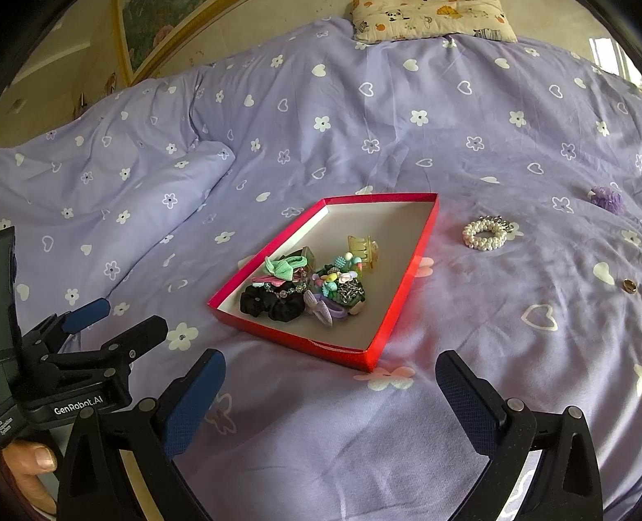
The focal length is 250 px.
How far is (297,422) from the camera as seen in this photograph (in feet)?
0.409

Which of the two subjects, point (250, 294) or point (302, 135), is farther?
point (302, 135)

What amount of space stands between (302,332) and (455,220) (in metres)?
0.252

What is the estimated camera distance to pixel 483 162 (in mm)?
406

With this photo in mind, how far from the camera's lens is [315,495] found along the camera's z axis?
0.092 metres

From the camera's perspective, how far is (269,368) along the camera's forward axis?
0.177 m

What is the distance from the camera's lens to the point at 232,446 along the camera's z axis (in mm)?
127

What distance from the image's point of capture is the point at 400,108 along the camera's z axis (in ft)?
1.609

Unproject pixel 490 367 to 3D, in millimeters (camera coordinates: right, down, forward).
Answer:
(118, 73, 136)

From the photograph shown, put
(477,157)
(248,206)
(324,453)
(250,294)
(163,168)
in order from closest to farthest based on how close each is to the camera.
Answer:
(324,453), (250,294), (477,157), (248,206), (163,168)

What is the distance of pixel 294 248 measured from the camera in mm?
381

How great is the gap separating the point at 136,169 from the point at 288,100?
52.7 cm

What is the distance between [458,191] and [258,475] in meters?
0.439

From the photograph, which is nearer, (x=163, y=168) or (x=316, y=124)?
(x=316, y=124)

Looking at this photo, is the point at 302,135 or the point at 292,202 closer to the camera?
the point at 292,202

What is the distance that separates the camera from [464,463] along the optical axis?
0.274 feet

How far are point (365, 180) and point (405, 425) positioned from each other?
18.41 inches

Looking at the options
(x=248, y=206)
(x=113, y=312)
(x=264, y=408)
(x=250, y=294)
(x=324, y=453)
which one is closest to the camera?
(x=324, y=453)

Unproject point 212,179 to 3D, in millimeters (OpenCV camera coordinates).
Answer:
(-332, -254, 704)

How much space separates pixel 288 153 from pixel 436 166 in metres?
0.381

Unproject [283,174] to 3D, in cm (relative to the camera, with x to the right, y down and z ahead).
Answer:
(-9.7, -22.2, 61.9)

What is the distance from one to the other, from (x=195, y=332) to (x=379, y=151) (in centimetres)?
51.4

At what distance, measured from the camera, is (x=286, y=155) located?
0.636 meters
